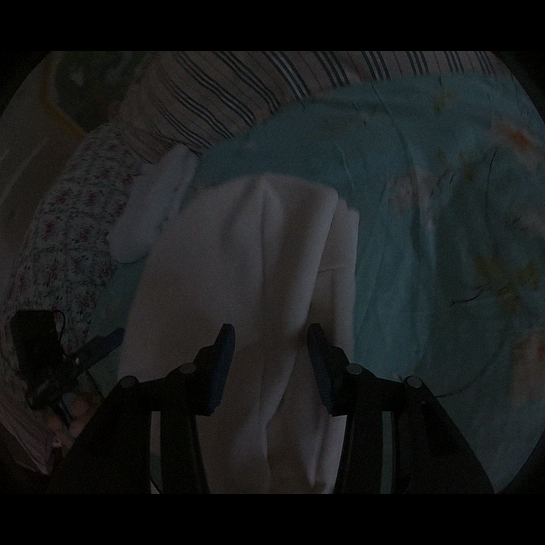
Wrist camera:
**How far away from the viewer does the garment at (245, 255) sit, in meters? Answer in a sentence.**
The distance between the lens and the garment at (245, 255) is 0.166 m.

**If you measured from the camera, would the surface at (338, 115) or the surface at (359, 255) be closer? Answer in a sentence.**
Of the surface at (338, 115) and the surface at (359, 255), the shallower in depth is the surface at (359, 255).

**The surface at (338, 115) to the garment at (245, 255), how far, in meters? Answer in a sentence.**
The distance of the surface at (338, 115) from the garment at (245, 255) is about 0.291 m.

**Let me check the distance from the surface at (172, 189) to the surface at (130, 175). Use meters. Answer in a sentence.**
The estimated distance from the surface at (130, 175) to the surface at (172, 189) is 0.302 m.

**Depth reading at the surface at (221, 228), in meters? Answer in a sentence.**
In this image, the depth of the surface at (221, 228) is roughly 0.180 m.

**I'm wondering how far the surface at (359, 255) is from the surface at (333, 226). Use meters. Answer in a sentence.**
The distance of the surface at (333, 226) from the surface at (359, 255) is about 0.052 m.

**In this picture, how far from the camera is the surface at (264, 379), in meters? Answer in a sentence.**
Seen from the camera, the surface at (264, 379) lies at a depth of 0.126 m.

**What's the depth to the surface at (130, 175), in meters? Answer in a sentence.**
The estimated depth of the surface at (130, 175) from the camera is 0.584 m.

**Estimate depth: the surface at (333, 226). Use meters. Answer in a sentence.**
The range from the camera to the surface at (333, 226) is 0.148 m.

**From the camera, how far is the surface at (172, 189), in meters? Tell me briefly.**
The depth of the surface at (172, 189) is 0.489 m.

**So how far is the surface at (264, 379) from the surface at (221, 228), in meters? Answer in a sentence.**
distance from the surface at (264, 379) to the surface at (221, 228) is roughly 0.129 m

